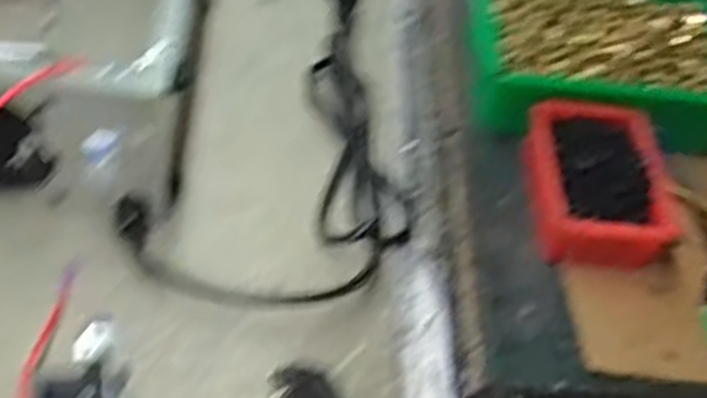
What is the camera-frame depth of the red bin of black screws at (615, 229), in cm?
74.4
